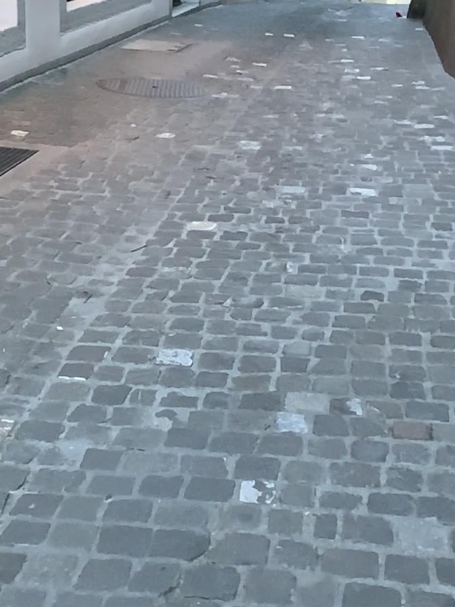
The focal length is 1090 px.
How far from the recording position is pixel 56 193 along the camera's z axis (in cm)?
438

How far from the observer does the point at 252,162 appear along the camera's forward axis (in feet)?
16.2

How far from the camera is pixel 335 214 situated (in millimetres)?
4204

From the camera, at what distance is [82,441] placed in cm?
254

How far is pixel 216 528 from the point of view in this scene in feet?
7.22

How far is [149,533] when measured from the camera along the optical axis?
218 cm

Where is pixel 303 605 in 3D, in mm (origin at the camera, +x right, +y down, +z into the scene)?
(135, 534, 1968)

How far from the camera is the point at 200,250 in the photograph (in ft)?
12.4

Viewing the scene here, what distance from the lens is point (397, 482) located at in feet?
7.77

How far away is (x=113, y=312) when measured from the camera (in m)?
3.25

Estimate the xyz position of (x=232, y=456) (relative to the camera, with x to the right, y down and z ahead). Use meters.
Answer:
(0.01, 0.34, 2.47)
